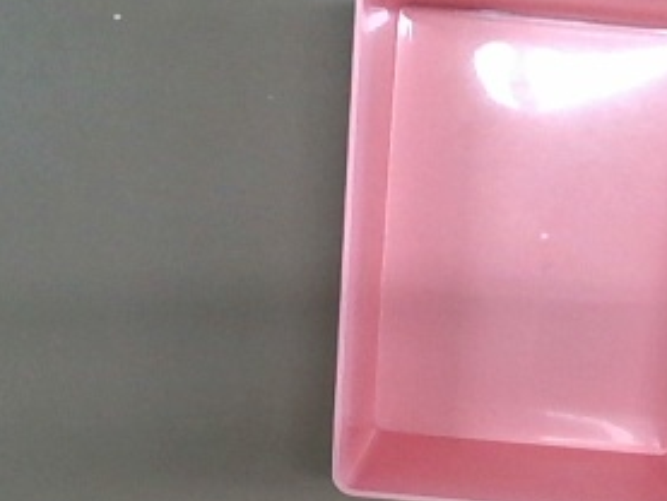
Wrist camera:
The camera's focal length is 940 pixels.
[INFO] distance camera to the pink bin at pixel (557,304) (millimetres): 640
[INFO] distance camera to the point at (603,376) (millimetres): 639
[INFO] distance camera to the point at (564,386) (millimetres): 646
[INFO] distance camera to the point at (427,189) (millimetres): 649
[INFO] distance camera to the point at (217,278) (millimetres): 686
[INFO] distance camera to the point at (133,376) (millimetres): 709
